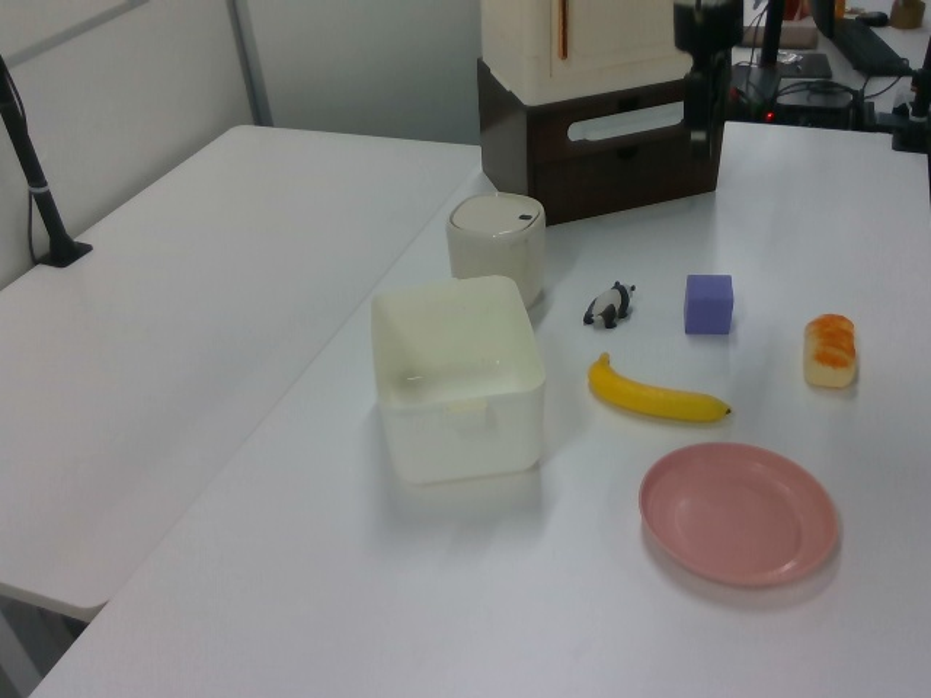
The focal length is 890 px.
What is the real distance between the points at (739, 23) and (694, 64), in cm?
6.1
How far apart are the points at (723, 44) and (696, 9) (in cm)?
5.0
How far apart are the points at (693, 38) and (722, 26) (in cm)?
3.2
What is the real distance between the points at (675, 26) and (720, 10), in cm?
5.3
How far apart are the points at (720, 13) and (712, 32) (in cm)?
2.0
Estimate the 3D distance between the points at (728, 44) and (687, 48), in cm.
4.3
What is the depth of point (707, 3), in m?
0.94
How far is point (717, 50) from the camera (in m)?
0.96
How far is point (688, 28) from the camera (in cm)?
95.7
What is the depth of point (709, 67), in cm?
97.0
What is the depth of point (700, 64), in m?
0.97
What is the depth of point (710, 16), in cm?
94.0
